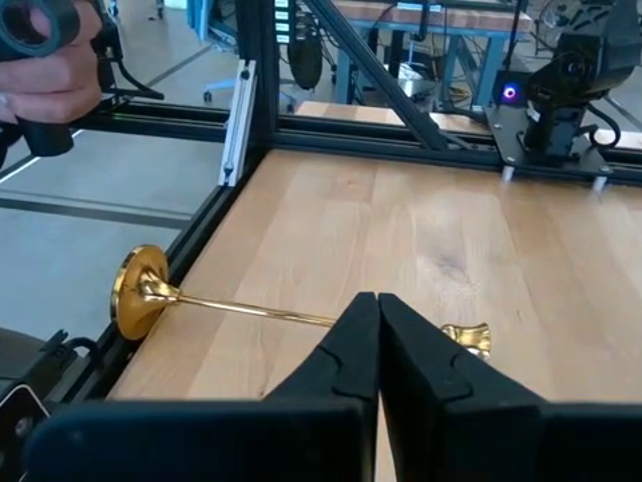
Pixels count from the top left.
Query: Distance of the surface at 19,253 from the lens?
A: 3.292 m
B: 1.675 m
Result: B
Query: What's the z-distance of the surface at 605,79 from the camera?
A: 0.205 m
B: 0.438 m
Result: B
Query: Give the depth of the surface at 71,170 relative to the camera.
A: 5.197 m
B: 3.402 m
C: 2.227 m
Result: C
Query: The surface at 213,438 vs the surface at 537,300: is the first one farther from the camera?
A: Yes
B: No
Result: B
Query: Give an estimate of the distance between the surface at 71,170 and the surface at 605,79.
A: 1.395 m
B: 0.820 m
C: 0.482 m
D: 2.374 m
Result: D
